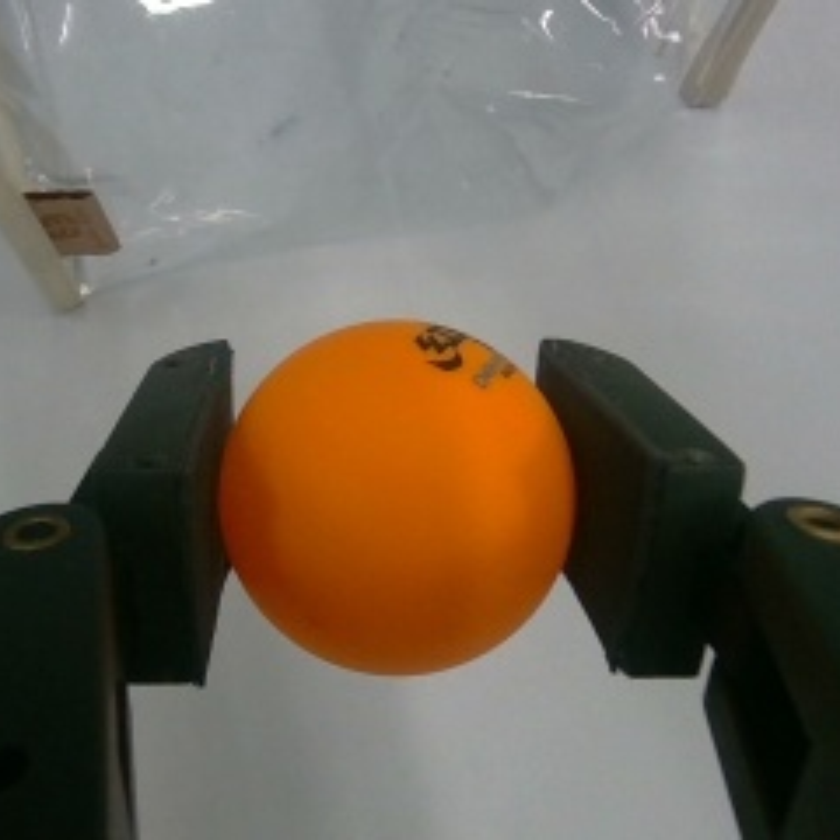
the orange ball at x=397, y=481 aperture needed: 4.1 cm
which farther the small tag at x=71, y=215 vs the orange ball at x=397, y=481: the small tag
